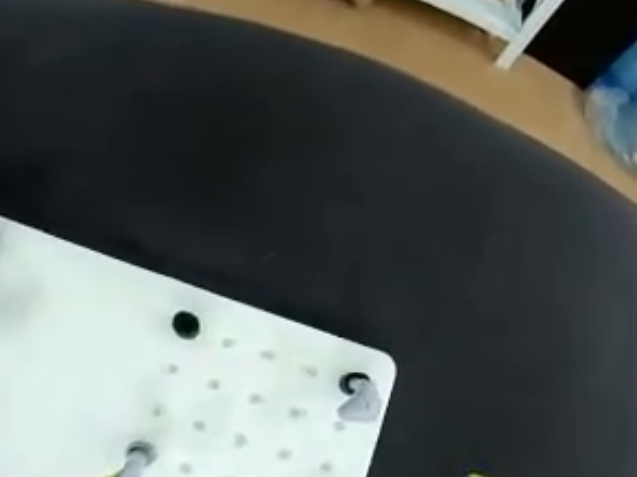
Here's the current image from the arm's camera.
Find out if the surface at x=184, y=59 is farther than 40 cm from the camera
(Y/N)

N

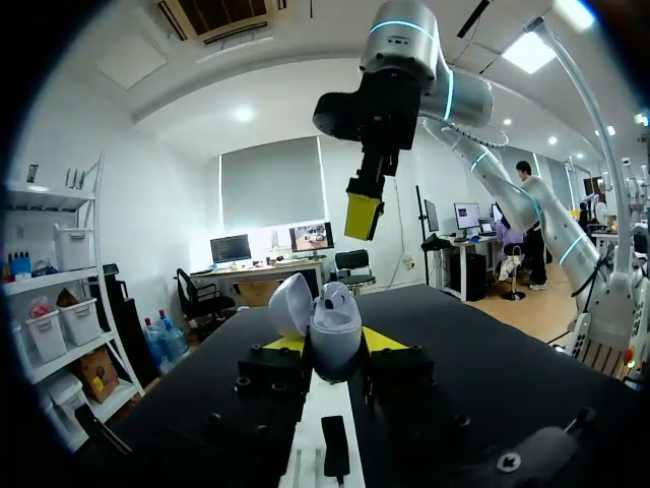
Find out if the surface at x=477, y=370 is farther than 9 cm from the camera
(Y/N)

Y

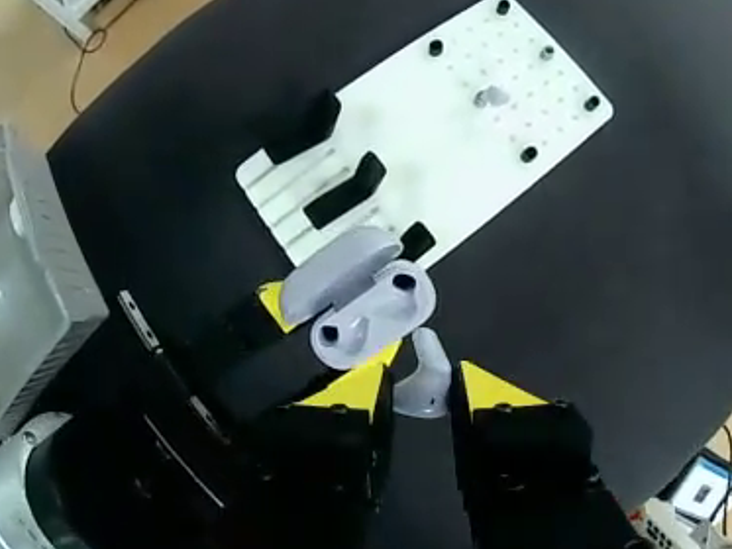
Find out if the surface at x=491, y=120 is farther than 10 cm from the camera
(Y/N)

Y

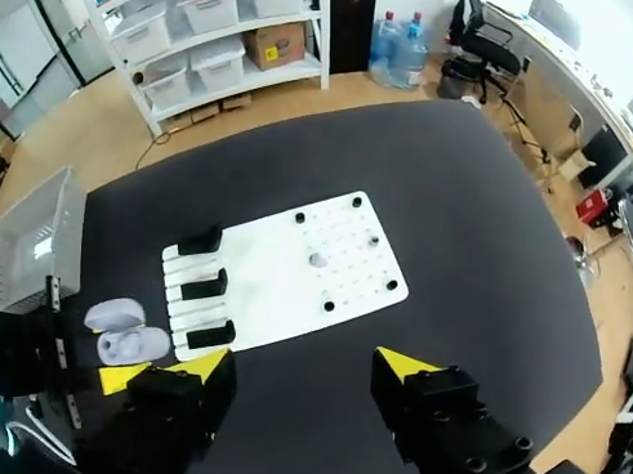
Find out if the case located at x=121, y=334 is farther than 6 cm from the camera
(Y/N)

Y

